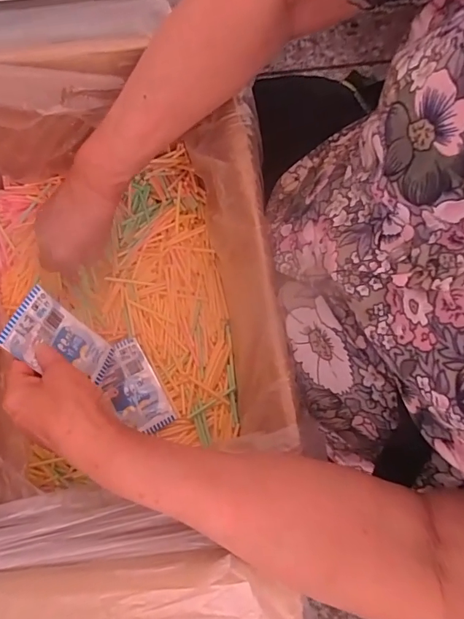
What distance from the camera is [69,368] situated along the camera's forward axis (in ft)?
0.962

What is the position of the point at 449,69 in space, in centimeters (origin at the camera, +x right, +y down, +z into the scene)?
(9.3, -10.7, 21.0)

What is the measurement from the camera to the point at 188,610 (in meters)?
0.261

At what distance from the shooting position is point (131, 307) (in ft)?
1.520

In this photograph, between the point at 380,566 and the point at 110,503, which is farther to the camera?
the point at 110,503

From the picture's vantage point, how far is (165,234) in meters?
0.486

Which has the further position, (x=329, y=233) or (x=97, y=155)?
(x=97, y=155)

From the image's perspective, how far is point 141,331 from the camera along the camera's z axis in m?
0.460

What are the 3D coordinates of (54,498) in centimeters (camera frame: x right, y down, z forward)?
(-12.9, 13.6, 27.4)

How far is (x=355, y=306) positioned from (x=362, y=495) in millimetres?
111

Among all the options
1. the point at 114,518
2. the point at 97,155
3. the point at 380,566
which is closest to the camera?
the point at 380,566

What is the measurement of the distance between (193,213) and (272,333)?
0.220 meters

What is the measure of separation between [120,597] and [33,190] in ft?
1.429

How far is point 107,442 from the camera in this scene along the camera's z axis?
0.256 m

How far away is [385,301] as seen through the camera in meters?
0.261

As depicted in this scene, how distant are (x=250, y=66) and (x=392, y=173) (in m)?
0.145

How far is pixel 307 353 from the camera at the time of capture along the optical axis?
32.0 centimetres

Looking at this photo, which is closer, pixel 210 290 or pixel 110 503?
pixel 110 503

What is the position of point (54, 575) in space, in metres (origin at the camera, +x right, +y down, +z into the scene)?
(-0.116, 0.171, 0.246)

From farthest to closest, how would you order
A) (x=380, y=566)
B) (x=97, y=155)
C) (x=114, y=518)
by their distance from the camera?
(x=97, y=155) → (x=114, y=518) → (x=380, y=566)

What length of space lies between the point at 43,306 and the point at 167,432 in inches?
7.47

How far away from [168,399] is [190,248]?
17.2cm

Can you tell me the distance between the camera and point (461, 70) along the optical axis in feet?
0.676
